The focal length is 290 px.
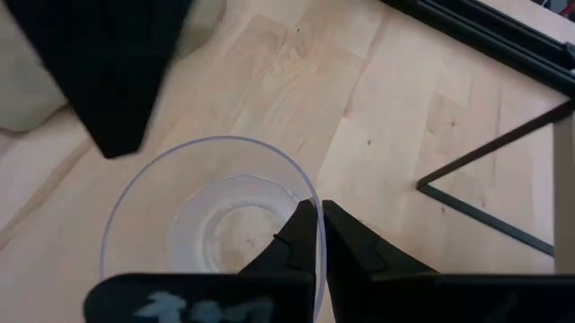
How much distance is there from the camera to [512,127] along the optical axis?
0.358m

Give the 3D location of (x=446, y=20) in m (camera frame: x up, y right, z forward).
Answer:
(0.193, 0.214, 0.388)

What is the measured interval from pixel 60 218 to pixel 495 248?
15.23 inches

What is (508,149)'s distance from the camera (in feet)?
1.122

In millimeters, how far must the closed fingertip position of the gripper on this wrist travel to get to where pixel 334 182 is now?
171

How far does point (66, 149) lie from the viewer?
0.236m

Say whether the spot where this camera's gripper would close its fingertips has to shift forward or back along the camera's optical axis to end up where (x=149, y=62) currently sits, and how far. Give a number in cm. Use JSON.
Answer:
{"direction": "back", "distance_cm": 3.8}

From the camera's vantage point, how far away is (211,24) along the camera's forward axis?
11.94 inches

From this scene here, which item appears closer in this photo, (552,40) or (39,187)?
(39,187)

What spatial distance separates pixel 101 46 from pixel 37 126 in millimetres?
242

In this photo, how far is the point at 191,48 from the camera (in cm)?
29.9

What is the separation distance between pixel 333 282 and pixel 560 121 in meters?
0.181

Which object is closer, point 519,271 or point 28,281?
point 28,281

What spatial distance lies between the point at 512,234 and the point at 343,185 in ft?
0.610

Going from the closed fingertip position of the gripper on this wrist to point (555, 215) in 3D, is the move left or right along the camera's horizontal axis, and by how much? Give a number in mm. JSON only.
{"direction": "right", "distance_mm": 125}

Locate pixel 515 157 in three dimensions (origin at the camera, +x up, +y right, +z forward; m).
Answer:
(0.006, 0.268, 0.340)

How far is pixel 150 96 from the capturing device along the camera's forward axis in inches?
3.04

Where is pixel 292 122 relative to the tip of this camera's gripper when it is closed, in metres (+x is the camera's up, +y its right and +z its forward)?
(0.059, -0.007, 0.184)

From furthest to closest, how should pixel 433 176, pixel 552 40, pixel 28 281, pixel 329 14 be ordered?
1. pixel 552 40
2. pixel 329 14
3. pixel 433 176
4. pixel 28 281

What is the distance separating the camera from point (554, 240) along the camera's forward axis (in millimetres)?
141

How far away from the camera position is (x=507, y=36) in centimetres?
40.0

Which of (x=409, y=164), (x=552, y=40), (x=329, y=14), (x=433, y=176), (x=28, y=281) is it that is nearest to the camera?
(x=28, y=281)

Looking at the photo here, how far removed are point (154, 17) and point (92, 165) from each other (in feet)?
0.717

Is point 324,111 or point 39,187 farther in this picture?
point 324,111

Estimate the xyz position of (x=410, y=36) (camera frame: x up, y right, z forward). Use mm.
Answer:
(169, 162, 385)

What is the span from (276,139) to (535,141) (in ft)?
1.079

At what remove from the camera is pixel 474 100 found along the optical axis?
36.2 centimetres
